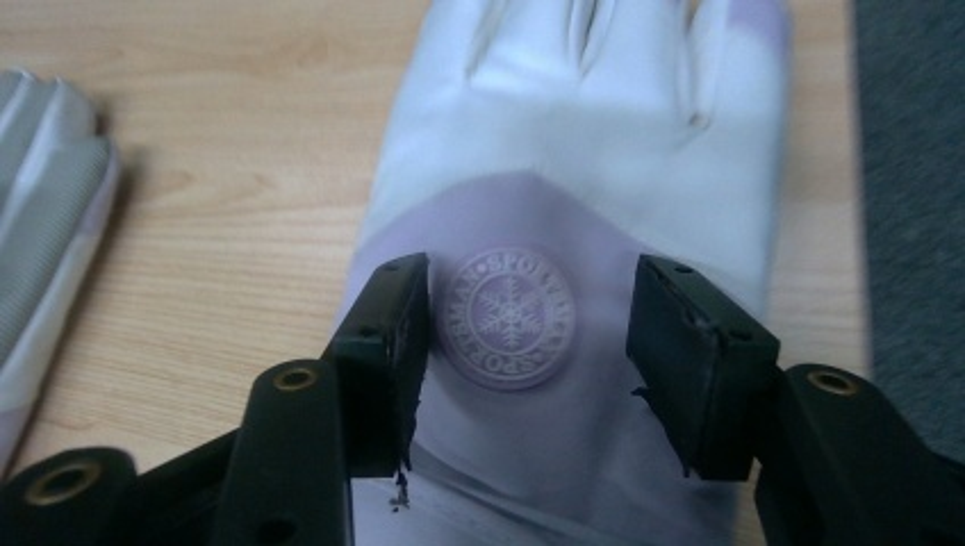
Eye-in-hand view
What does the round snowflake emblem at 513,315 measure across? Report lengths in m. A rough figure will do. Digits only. 0.03
